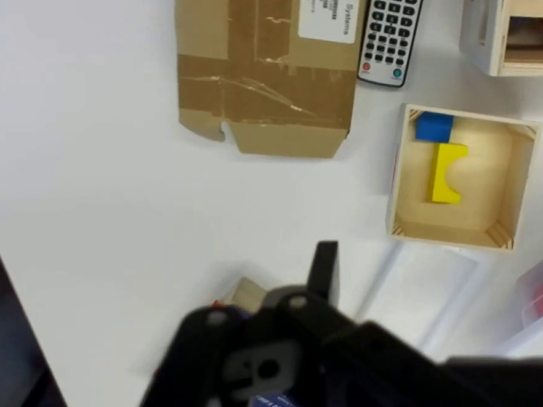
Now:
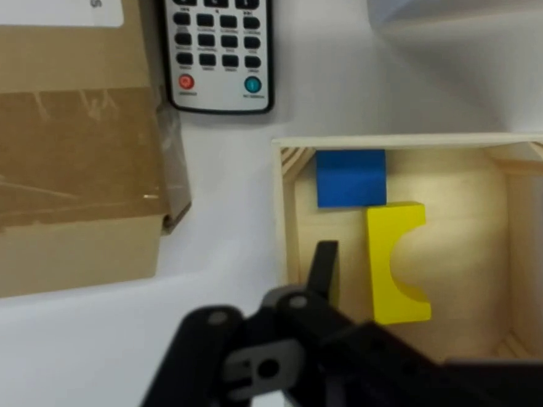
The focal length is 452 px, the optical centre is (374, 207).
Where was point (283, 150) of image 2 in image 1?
[411, 110]
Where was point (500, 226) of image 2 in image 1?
[504, 166]
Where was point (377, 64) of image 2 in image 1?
[458, 69]
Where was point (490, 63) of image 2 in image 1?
[517, 78]
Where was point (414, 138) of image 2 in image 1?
[470, 114]
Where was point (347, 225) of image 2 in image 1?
[426, 150]
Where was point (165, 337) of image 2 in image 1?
[319, 191]
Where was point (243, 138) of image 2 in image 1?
[382, 96]
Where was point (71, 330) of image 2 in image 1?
[275, 178]
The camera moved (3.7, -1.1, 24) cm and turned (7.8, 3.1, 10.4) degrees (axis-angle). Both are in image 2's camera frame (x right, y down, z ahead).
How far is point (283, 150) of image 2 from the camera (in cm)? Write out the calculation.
Same point in image 1: (411, 110)
Lens distortion: small
Corrected for the turn = (411, 110) rotated by (-7.8, -3.1, -10.4) degrees = (374, 170)
Shift in x = 374 - 283 = 91 px
Pixels from centre = 374 - 374 = 0 px
Depth = (focal length * move right - pixels from centre * move ahead) / shift = (452 * 3.7 - 0 * 24) / 91 = (1672.4 - 0) / 91 = 1672.4 / 91 = 18.4 cm
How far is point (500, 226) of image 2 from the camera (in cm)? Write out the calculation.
Same point in image 1: (504, 166)
Lens distortion: small
Corrected for the turn = (504, 166) rotated by (-7.8, -3.1, -10.4) degrees = (473, 207)
Shift in x = 473 - 500 = -27 px
Pixels from centre = 473 - 374 = 99 px
Depth = (focal length * move right - pixels from centre * move ahead) / shift = (452 * 3.7 - 99 * 24) / (-27) = (1672.4 - 2376) / (-27) = -703.6 / (-27) = 26.1 cm
